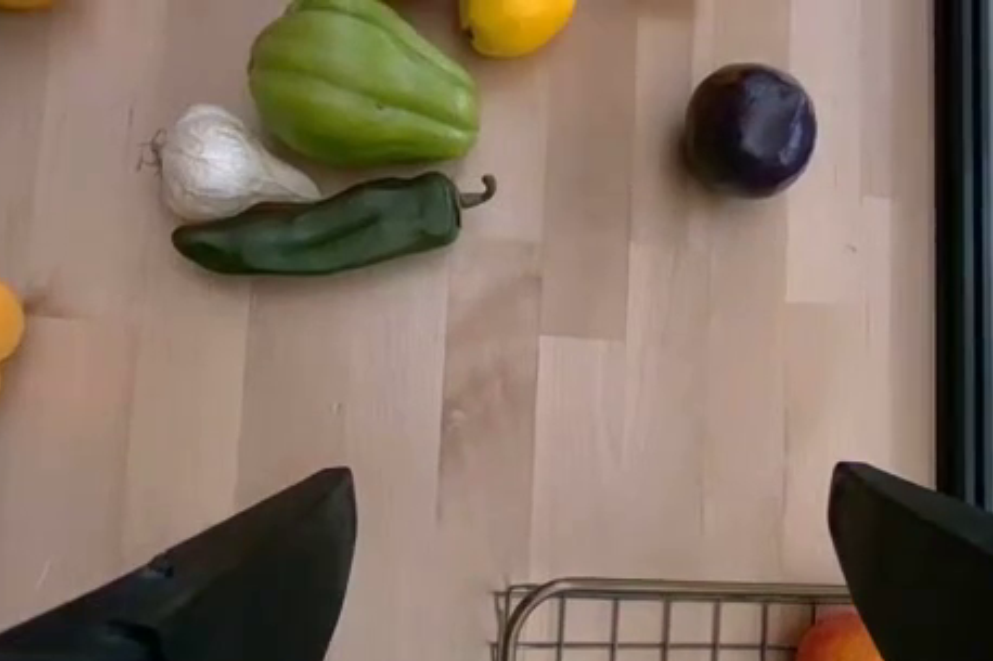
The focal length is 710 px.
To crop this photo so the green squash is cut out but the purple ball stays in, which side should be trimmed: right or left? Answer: left
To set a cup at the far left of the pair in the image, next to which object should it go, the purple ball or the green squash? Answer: the green squash
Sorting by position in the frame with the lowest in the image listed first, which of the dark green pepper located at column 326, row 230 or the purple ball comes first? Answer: the dark green pepper
